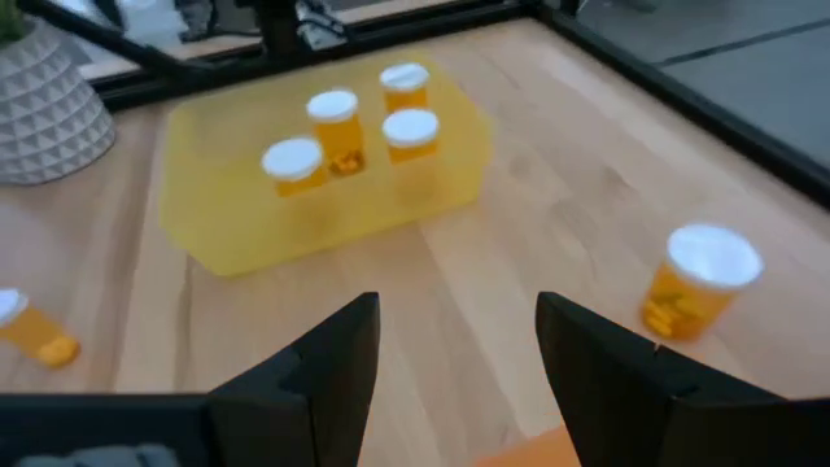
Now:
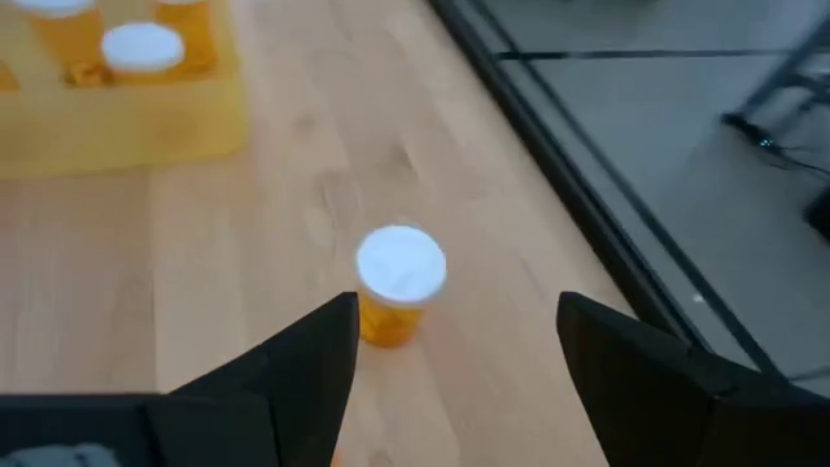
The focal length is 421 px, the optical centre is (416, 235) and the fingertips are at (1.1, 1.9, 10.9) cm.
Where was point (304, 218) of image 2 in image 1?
[557, 241]
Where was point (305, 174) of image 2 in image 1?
[539, 206]
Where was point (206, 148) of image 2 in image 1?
[458, 198]
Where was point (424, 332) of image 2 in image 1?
[716, 324]
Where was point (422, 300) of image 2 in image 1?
[740, 284]
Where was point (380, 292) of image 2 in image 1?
[704, 277]
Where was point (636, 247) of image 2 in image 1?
out of view
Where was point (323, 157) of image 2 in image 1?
[548, 190]
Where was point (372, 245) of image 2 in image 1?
[684, 241]
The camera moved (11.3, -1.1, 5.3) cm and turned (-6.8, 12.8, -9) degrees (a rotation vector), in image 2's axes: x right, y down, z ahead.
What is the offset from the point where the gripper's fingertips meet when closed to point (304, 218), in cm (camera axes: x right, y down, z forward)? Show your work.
Same point in image 1: (557, 241)
Lens distortion: small
Corrected for the turn = (557, 241) rotated by (6.8, -12.8, 9) degrees = (460, 206)
Shift in x = 460 - 304 = 156 px
Pixels from centre = 460 - 416 = 44 px
Depth = (focal length * move right - pixels from centre * move ahead) / shift = (421 * 11.3 - 44 * 5.3) / 156 = (4757.3 - 233.2) / 156 = 4524.1 / 156 = 29.0 cm
Right of the camera = (x - centre x) * depth / focal length = (304 - 416) * 29.0 / 421 = -7.7 cm
Down from the camera = (y - centre y) * depth / focal length = (218 - 235) * 29.0 / 421 = -1.2 cm
From the fingertips = (right, down, depth) - fingertips = (-7.7, -1.2, 29.0) - (1.1, 1.9, 10.9) = (-8.8, -3.1, 18.1) cm
Is that point where the fingertips would close? no
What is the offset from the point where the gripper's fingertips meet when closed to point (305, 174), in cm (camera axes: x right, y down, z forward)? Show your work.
Same point in image 1: (539, 206)
Lens distortion: small
Corrected for the turn = (539, 206) rotated by (6.8, -12.8, 9) degrees = (450, 169)
Shift in x = 450 - 305 = 145 px
Pixels from centre = 450 - 416 = 34 px
Depth = (focal length * move right - pixels from centre * move ahead) / shift = (421 * 11.3 - 34 * 5.3) / 145 = (4757.3 - 180.2) / 145 = 4577.1 / 145 = 31.6 cm
Right of the camera = (x - centre x) * depth / focal length = (305 - 416) * 31.6 / 421 = -8.3 cm
Down from the camera = (y - centre y) * depth / focal length = (174 - 235) * 31.6 / 421 = -4.6 cm
From the fingertips = (right, down, depth) - fingertips = (-8.3, -4.6, 31.6) - (1.1, 1.9, 10.9) = (-9.4, -6.5, 20.7) cm
Is that point where the fingertips would close? no
